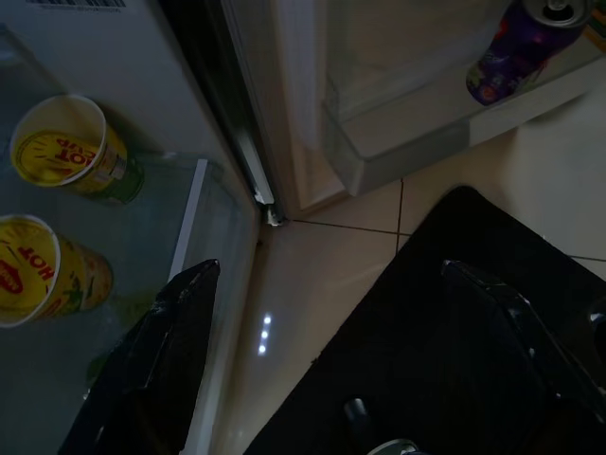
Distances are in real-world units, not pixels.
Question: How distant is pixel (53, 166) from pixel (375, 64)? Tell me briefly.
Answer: approx 33.1 cm

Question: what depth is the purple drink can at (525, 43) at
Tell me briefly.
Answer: Maybe 31.1 cm.

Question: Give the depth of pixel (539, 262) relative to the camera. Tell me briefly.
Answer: Close to 70.1 cm.

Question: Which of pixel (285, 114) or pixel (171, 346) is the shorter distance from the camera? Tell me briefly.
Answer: That would be pixel (171, 346).

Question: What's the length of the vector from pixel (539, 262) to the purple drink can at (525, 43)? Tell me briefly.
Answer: roughly 51.5 cm

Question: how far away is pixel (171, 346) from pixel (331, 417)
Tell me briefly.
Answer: The distance is about 65.5 cm.

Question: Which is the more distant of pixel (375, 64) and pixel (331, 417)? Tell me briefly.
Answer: The farther one is pixel (331, 417).

